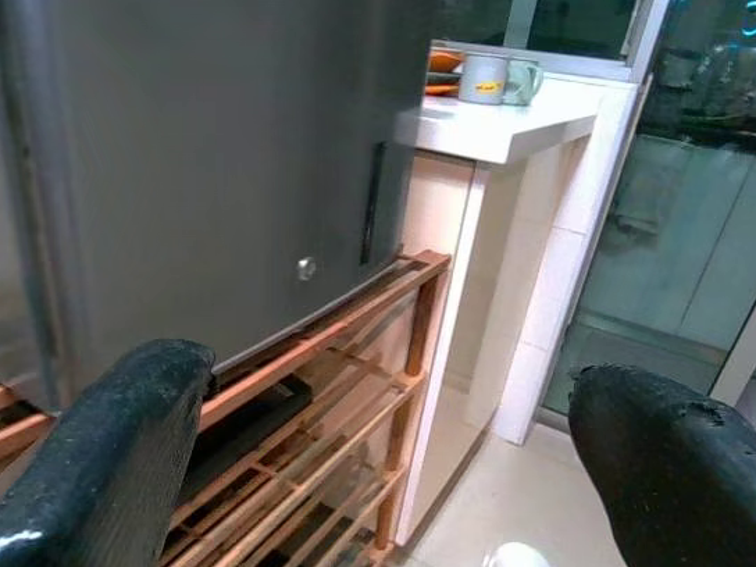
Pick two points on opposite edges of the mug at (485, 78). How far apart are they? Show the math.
Actual size ≈ 7.3 cm
Edges: (462, 75), (505, 82)
Size in pixels = √((505 − 462)² + (82 − 75)²) = 44 px
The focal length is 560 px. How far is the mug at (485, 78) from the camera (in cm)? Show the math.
Distance = focal length × actual size ÷ size in pixels = 560 × 7.3 ÷ 44 = 92.9 cm
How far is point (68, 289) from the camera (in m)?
0.285
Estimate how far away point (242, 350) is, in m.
0.422
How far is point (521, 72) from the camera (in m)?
0.970
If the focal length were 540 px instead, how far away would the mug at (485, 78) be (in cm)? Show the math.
Distance = focal length × actual size ÷ size in pixels = 540 × 7.3 ÷ 44 = 89.6 cm
